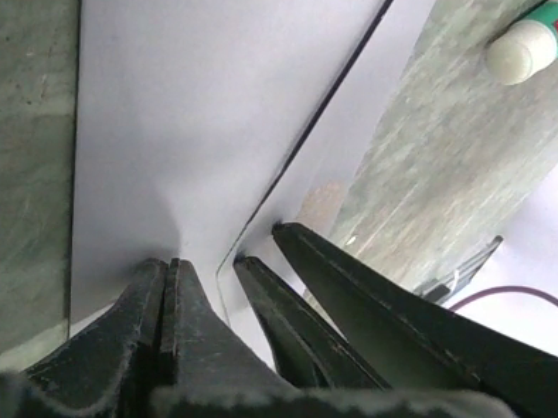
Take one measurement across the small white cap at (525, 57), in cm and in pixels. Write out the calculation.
True size ≈ 1.7 cm
Opposite edges: (506, 34), (537, 71)
Size in pixels = √((537 - 506)² + (71 - 34)²) = 48 px
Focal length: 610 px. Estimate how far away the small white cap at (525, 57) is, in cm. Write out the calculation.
Distance from the camera = focal length · true size / size in pixels = 610 · 1.7 / 48 = 21.6 cm
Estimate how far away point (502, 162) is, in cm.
40.8
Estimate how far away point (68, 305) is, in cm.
13.7
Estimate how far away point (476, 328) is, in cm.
15.0
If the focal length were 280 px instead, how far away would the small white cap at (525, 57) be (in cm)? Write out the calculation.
Distance from the camera = focal length · true size / size in pixels = 280 · 1.7 / 48 = 9.9 cm
